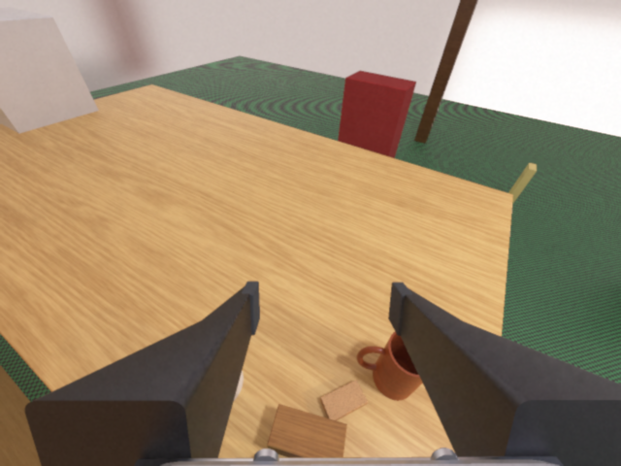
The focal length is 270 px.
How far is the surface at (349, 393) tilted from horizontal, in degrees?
0°
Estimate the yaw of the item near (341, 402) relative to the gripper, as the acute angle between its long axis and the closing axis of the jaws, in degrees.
24°
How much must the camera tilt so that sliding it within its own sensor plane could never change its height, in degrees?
46°
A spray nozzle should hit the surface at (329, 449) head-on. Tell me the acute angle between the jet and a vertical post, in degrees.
0°
